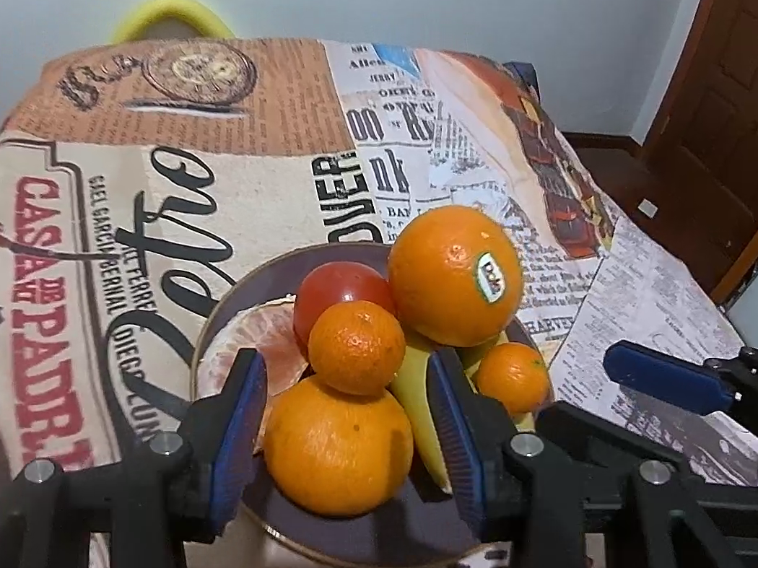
Before I do anything, I need to know how wide the biggest orange at (454, 265) is. Use centimeters.
=> 5.9
Please report the distance between the lens and the biggest orange at (454, 265). Use centimeters.
=> 17.8
If I'm looking through this camera, how far away is the dark round plate at (418, 528) in centimeters?
=> 17.1
